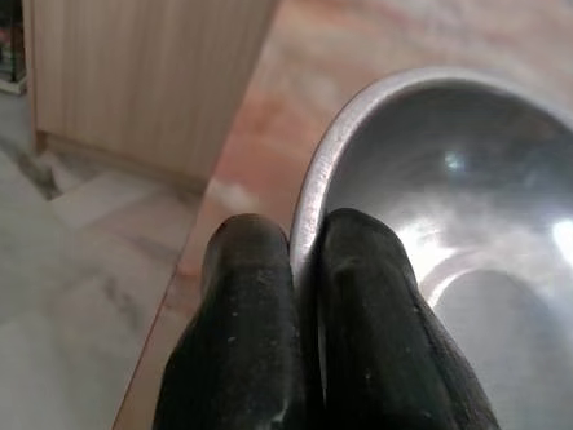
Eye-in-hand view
Determine whether pixel (564, 220) is located at a distance greater than 0.1 m from the camera.
1) Yes 2) No

1) Yes

Determine whether pixel (67, 118) is located at a distance greater than 2 m from the camera.
1) Yes 2) No

2) No

Determine whether pixel (496, 284) is located at a distance greater than 0.1 m from the camera.
1) Yes 2) No

1) Yes

Determine whether pixel (277, 292) is located at a distance greater than 0.03 m from the camera.
1) Yes 2) No

1) Yes

Determine whether pixel (186, 102) is located at a distance greater than 2 m from the camera.
1) Yes 2) No

2) No

Determine whether pixel (348, 25) is located at a distance greater than 0.56 m from the camera.
1) No 2) Yes

1) No

